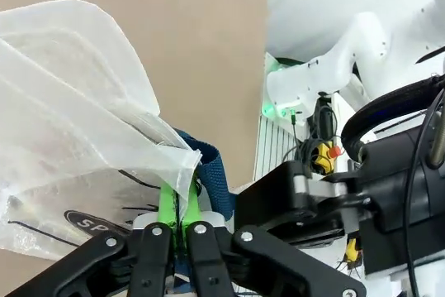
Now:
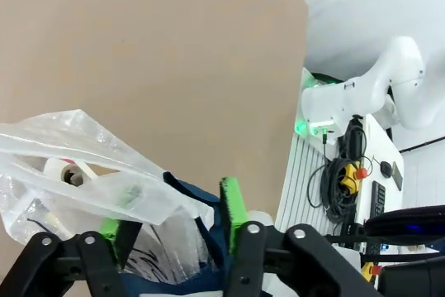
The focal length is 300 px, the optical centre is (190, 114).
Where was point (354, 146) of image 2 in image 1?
[325, 126]
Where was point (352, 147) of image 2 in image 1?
[323, 127]
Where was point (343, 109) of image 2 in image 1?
[309, 88]
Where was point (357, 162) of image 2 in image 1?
[329, 142]
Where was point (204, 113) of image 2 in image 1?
[166, 94]
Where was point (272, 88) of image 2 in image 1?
[233, 69]
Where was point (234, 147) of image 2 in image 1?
[200, 126]
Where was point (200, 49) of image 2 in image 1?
[158, 32]
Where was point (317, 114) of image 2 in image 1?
[283, 96]
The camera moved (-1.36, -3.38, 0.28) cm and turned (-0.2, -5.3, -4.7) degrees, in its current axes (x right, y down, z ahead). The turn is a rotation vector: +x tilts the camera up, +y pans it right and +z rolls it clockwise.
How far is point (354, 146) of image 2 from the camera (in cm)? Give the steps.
Match in image 1: (325, 126)
Lens distortion: too large to triangulate
Depth by eye ≈ 100.5 cm
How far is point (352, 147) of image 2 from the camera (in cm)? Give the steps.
Match in image 1: (323, 127)
Lens distortion: too large to triangulate
Depth by eye ≈ 100.3 cm
